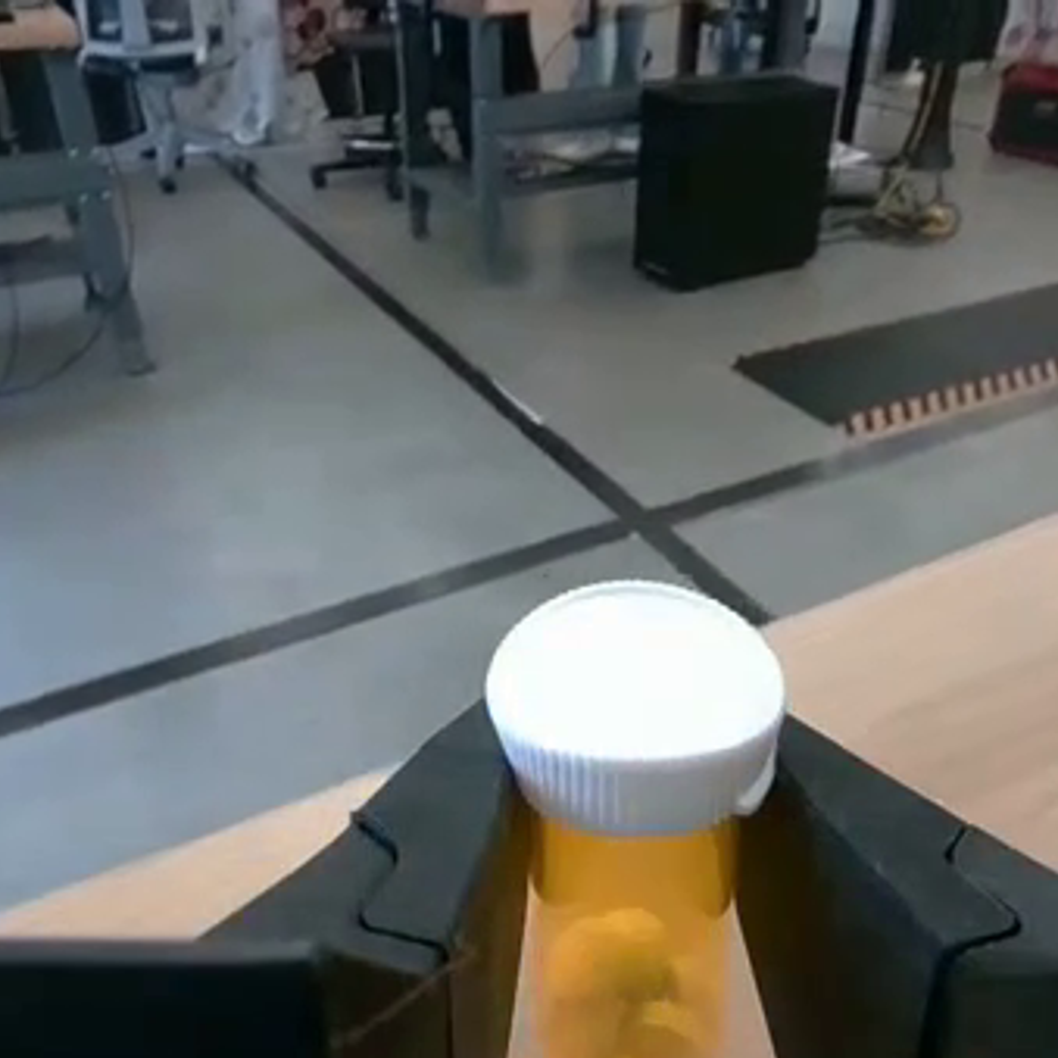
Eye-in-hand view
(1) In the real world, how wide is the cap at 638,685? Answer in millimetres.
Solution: 26
